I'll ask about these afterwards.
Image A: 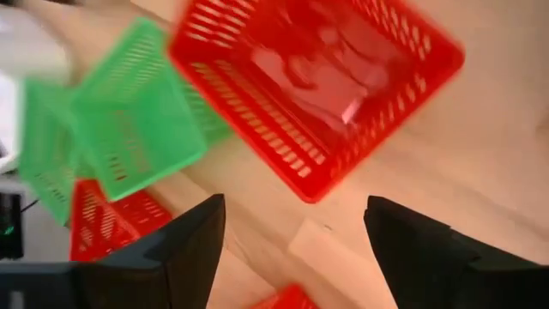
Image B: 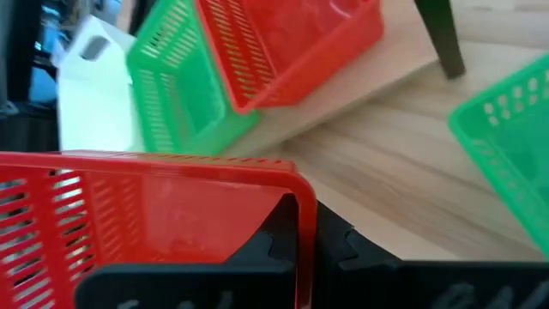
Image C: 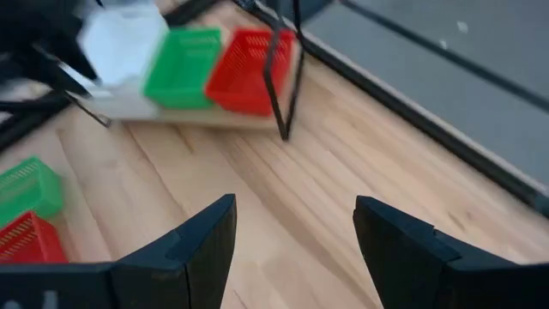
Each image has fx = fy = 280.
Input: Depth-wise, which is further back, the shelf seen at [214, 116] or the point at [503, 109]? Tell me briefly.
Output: the point at [503, 109]
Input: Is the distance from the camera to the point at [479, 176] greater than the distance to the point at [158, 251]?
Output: yes
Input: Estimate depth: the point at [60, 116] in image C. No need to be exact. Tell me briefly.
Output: Around 64 cm.
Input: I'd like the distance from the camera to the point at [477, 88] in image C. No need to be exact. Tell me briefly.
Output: Depth: 144 cm.
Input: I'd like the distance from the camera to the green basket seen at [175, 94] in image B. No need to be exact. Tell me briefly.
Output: Estimated at 33 cm.
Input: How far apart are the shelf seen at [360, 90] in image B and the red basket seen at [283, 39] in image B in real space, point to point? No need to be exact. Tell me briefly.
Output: Around 9 cm.
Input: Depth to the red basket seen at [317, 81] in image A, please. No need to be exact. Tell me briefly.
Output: Around 20 cm.
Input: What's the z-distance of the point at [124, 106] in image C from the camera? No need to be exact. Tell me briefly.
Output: Around 50 cm.
